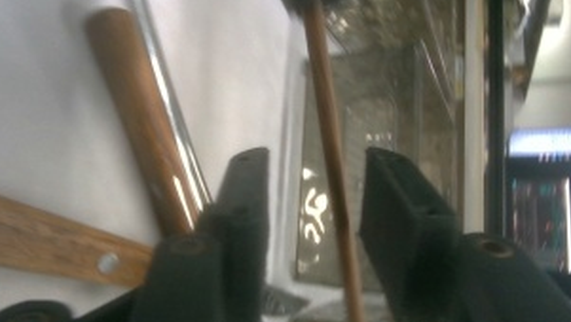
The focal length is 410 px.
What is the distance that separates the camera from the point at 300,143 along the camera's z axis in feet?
0.884

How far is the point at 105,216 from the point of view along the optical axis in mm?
133

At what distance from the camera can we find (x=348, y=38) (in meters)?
0.315

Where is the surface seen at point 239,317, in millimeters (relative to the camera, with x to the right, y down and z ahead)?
(-8, 29, 76)

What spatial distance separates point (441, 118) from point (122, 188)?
35.2 centimetres

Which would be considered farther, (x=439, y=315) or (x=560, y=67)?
(x=560, y=67)

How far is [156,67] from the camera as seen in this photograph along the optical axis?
0.155m

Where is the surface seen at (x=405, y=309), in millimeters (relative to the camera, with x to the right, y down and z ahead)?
(22, 27, 76)

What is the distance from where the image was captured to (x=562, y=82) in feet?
10.570

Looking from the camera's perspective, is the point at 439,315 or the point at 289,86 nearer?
the point at 439,315

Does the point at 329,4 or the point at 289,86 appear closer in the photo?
the point at 329,4

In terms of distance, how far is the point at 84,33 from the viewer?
12.6 centimetres

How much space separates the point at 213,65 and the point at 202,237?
0.129 m

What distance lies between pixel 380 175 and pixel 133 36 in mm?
85

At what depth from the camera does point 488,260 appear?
65 millimetres

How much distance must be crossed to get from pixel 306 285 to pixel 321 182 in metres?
0.073

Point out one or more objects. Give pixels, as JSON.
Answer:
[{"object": "chopstick", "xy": [332, 154]}]

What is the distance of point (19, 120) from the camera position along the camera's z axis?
0.108 meters
